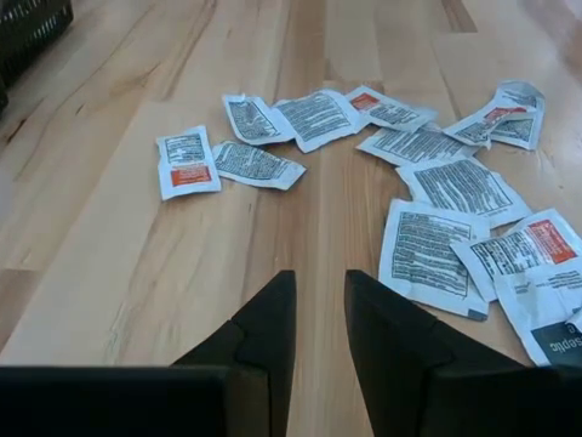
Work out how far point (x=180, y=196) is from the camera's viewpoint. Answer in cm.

22.0 centimetres.

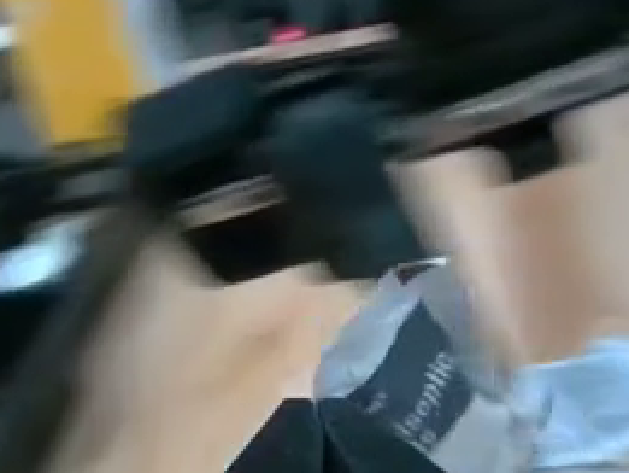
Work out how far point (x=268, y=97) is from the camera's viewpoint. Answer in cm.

18.7 centimetres.

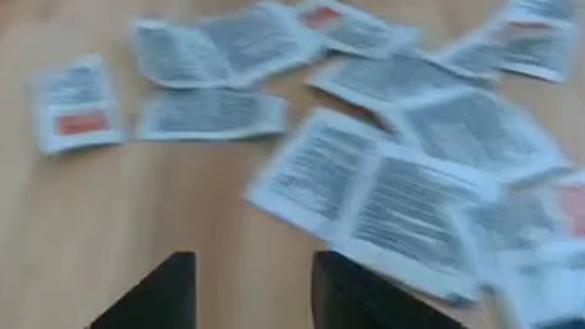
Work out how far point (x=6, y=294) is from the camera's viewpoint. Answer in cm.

19.1 centimetres.

